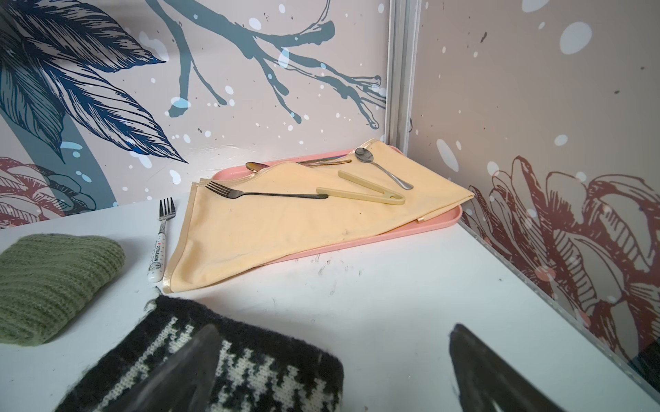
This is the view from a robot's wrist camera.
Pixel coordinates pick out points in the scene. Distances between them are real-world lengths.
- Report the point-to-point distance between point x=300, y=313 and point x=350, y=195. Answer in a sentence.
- Taking depth into account, point x=300, y=313 and point x=350, y=195 are 7.7 in apart.
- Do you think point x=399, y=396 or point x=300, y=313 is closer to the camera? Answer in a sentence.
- Point x=399, y=396 and point x=300, y=313 differ in depth, and the closer of them is point x=399, y=396.
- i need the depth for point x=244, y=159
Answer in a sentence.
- Point x=244, y=159 sits 19.3 in from the camera.
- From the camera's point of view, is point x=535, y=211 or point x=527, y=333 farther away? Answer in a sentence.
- Ranking point x=527, y=333 and point x=535, y=211 by depth, the farther comes out as point x=535, y=211.
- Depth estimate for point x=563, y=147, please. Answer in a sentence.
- The depth of point x=563, y=147 is 9.2 in.
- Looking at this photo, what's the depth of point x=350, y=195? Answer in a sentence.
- In this image, the depth of point x=350, y=195 is roughly 14.8 in.
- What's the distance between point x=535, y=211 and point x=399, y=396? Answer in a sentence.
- The Euclidean distance from point x=535, y=211 to point x=399, y=396 measures 9.8 in.
